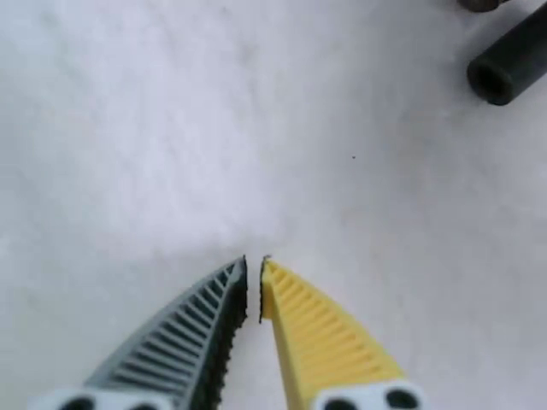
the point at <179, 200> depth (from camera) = 16cm.
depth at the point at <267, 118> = 16cm.
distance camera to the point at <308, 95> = 16cm.
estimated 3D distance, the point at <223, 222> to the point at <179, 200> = 2cm.
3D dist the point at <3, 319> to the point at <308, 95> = 16cm.
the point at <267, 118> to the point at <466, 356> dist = 12cm.
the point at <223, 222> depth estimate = 16cm.
